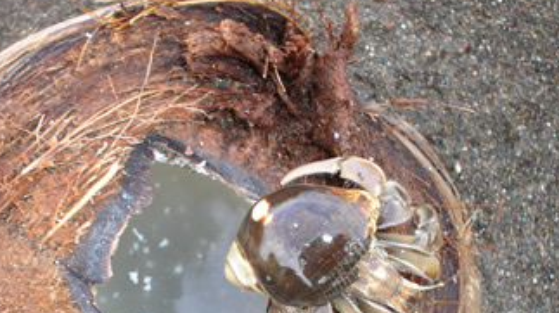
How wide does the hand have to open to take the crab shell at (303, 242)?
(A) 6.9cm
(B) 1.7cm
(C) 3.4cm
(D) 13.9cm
C

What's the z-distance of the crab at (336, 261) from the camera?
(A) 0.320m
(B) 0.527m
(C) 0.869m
A

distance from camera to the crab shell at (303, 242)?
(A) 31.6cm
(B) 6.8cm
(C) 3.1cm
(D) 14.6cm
A

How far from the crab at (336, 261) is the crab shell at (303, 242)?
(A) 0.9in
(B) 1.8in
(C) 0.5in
C

